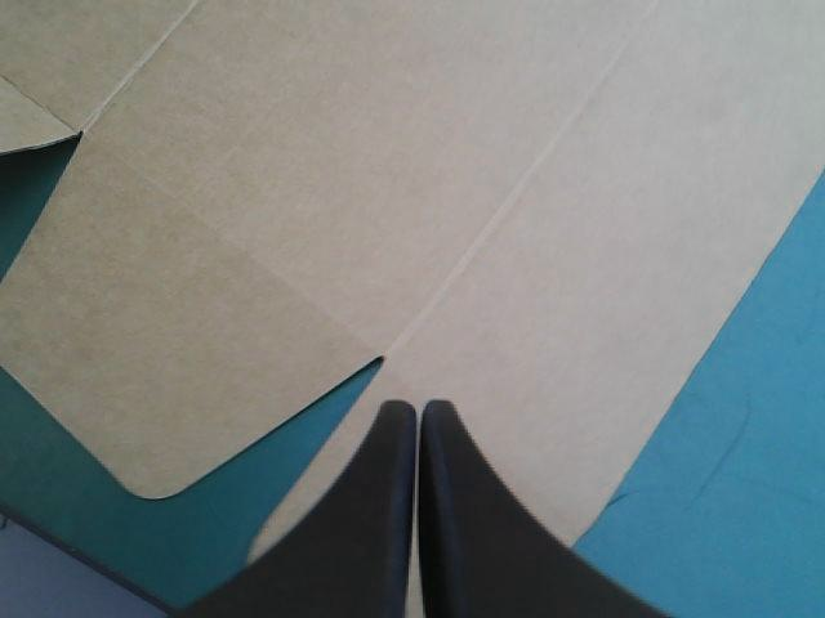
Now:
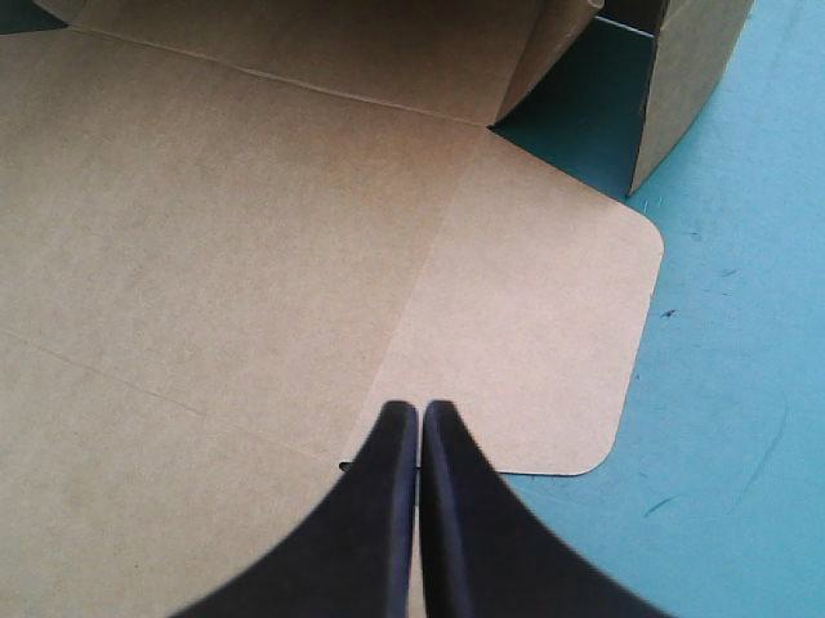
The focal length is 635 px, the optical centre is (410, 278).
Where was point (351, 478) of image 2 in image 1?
on the gripper
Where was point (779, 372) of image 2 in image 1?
[744, 371]
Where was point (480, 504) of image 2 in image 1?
on the gripper
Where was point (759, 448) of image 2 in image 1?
[719, 447]
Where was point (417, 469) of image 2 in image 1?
on the gripper
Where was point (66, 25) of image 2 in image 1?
out of view
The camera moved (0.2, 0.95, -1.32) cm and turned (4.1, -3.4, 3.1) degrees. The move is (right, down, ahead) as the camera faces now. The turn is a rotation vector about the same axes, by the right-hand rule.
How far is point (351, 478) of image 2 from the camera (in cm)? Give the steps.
Match in image 1: it moves with the camera, so can't triangulate
Depth by eye ≈ 8.9 cm
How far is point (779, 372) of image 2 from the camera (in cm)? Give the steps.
Match in image 1: (744, 371)
Lens distortion: small
Corrected for the turn = (744, 371) rotated by (-4.1, 3.4, -3.1) degrees = (804, 402)
Parallax in y = 402 − 372 = 30 px
Pixels from centre = 402 − 278 = 124 px
Depth = (focal length × move down − pixels from centre × move ahead) / parallax = (635 × 0.95 − 124 × (-1.32)) / 30 = (603.25 − (-163.68)) / 30 = 766.93 / 30 = 25.6 cm
